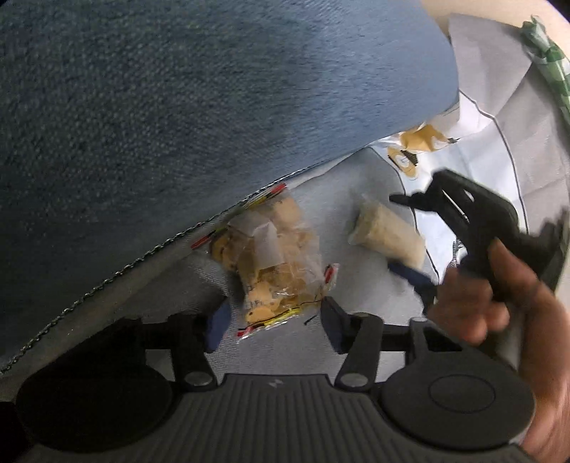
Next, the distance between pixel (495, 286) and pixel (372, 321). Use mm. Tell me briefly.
About 149 millimetres apart.

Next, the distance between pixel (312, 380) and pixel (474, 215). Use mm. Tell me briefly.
About 184 millimetres apart.

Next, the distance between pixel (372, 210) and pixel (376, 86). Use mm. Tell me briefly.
About 177 millimetres apart.

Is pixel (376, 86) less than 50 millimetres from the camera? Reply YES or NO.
NO

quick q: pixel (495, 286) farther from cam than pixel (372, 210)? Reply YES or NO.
NO

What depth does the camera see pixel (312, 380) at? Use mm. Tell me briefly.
61 millimetres from the camera.

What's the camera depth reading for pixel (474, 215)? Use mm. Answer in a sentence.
I'd say 163 millimetres.

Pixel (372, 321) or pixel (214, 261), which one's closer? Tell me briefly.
Pixel (372, 321).

